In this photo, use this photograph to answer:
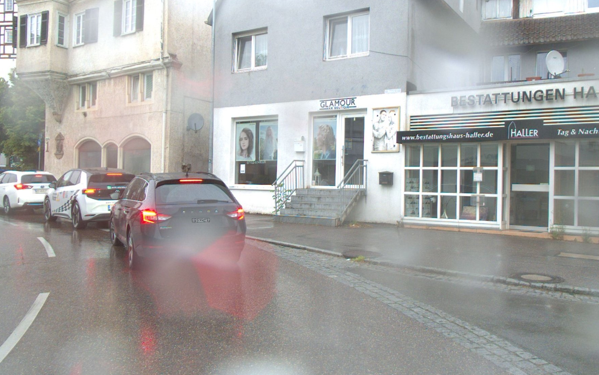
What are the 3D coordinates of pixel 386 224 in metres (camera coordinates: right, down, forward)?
(2.53, 1.03, 15.91)

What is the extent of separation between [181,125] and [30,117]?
60.2 feet

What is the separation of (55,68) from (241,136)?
11.3m

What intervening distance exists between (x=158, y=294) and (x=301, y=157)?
34.4 feet

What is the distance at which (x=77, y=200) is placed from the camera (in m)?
14.1

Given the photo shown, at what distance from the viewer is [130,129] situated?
23.2m

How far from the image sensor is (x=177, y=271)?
826cm

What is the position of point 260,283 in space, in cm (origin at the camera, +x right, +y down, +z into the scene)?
(-57, 133, 798)

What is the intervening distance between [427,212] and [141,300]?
390 inches

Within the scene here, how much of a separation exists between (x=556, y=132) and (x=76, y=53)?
21.1 meters

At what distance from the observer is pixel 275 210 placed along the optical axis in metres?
18.4

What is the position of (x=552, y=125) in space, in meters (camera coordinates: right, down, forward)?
(6.03, -1.39, 12.99)

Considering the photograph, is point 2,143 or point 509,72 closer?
point 509,72

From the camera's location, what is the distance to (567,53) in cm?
2269

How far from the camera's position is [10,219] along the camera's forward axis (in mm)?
18345

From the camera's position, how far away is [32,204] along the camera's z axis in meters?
18.5

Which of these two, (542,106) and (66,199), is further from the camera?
(66,199)

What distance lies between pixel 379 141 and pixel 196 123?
27.9 ft

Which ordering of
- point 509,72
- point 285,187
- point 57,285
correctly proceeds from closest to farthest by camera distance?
point 57,285
point 285,187
point 509,72

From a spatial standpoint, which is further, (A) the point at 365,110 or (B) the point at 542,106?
(A) the point at 365,110

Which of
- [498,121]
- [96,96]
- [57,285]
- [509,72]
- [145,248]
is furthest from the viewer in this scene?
[96,96]

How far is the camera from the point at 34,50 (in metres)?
25.5

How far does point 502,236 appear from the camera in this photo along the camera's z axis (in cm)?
1350
